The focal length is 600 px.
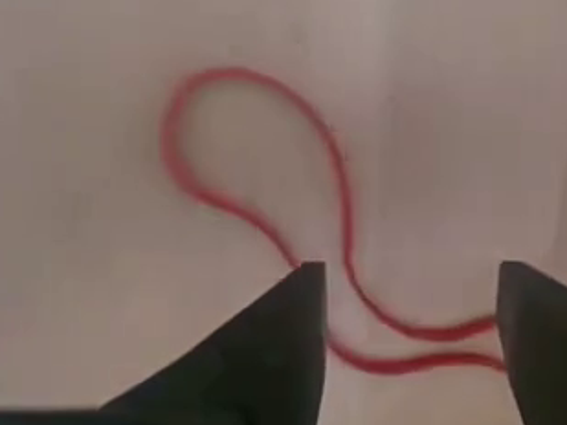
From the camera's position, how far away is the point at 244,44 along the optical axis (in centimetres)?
12.4

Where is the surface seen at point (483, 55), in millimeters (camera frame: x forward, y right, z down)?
(130, 45, -35)

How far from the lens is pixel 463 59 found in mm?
130

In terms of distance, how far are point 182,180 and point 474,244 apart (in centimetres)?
7.1

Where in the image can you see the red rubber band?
[272, 182]

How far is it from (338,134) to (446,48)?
31 mm

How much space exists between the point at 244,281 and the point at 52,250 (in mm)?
42

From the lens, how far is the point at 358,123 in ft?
0.432

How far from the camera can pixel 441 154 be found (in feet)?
0.445

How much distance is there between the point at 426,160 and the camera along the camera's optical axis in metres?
0.136

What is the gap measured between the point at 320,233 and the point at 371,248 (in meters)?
0.013

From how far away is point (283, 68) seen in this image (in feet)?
0.415

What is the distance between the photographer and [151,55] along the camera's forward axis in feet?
0.404

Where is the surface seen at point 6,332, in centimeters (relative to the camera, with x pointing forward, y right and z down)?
(13.8, -6.0, 2.6)

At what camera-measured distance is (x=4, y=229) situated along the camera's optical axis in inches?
5.16
